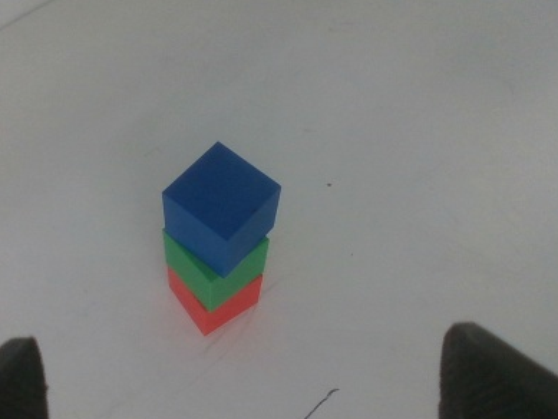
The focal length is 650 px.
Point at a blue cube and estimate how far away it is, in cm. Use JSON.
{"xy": [221, 195], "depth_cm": 37.6}
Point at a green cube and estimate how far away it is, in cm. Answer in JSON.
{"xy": [213, 287], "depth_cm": 41.1}
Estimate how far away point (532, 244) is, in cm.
53.2
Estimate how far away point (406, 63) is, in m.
0.646
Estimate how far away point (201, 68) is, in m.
0.659
